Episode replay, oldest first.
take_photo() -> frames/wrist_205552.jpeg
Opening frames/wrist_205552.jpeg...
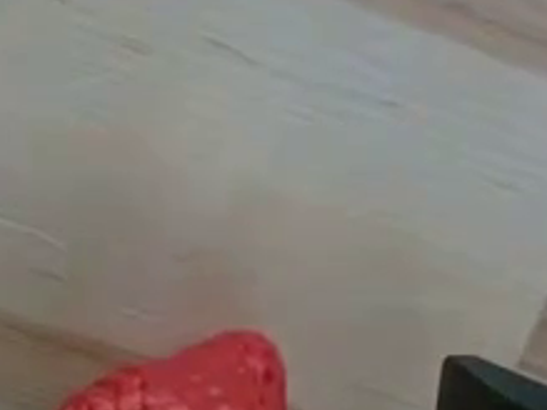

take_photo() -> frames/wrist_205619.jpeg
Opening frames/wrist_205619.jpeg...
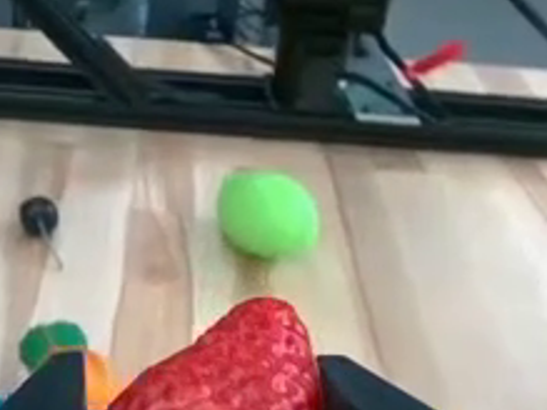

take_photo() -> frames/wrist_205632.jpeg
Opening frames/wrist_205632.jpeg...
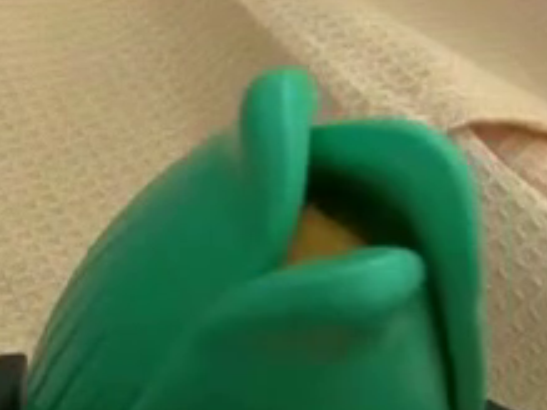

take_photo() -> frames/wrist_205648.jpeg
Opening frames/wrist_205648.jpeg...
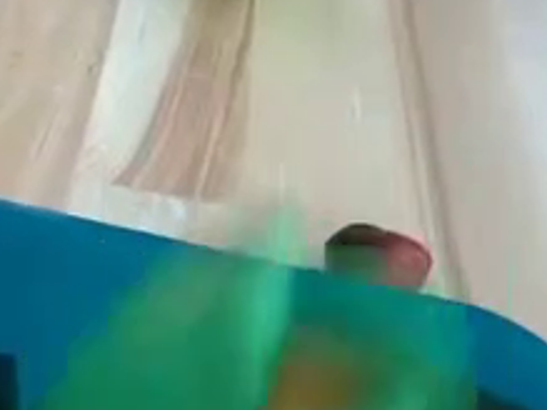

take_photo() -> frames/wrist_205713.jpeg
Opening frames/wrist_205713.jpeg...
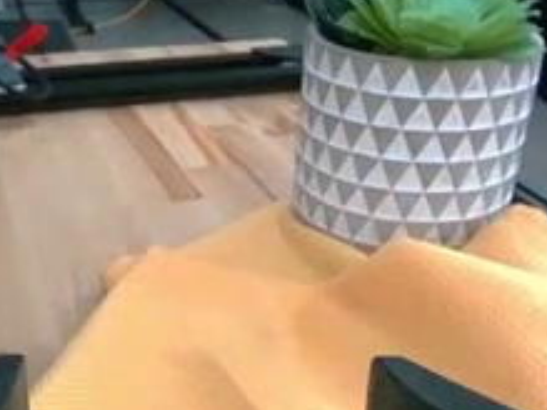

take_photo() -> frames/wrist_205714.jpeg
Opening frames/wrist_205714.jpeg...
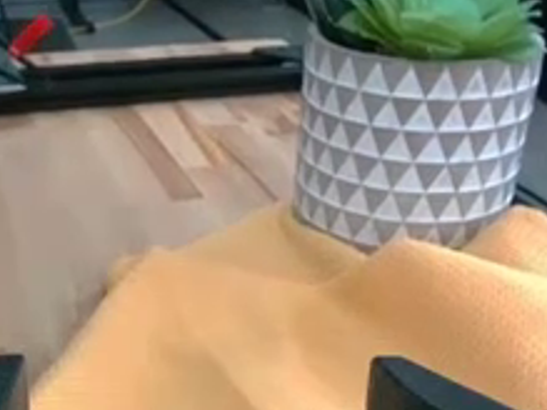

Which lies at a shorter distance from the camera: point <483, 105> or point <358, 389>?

point <358, 389>

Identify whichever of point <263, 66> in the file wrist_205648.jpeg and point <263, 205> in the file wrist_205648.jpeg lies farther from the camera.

point <263, 66> in the file wrist_205648.jpeg

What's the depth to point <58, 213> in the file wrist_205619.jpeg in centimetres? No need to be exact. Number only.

49

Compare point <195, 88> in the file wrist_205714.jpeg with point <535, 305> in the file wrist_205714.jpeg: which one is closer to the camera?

point <535, 305> in the file wrist_205714.jpeg

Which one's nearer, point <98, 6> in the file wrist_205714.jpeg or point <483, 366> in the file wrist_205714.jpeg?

point <483, 366> in the file wrist_205714.jpeg

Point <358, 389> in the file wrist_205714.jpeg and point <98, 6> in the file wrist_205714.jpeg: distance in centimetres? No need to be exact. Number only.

444

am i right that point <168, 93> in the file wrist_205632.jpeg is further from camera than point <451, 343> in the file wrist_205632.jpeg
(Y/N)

Y.

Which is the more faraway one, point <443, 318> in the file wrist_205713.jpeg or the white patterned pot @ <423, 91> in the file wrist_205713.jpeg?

white patterned pot @ <423, 91> in the file wrist_205713.jpeg

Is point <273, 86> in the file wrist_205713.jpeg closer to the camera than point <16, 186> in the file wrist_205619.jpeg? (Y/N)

N.

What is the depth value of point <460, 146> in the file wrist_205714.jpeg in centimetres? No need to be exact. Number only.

45

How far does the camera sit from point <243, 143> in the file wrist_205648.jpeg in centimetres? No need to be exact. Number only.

23

